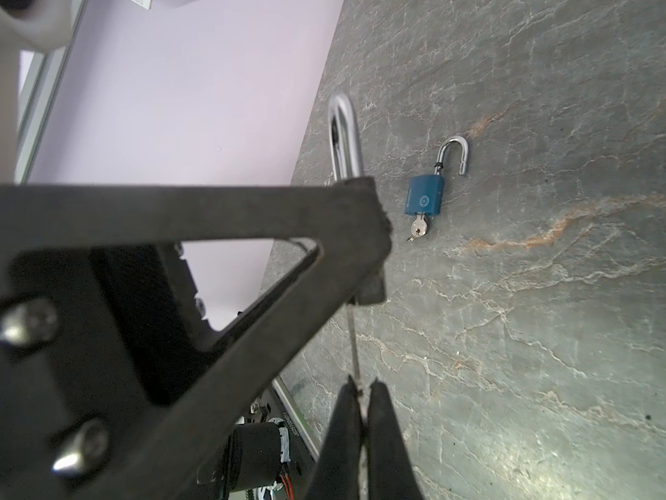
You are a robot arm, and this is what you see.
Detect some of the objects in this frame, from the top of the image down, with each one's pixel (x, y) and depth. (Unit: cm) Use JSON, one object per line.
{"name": "blue padlock", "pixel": [425, 192], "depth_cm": 31.1}
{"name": "silver key", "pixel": [419, 226], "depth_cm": 31.4}

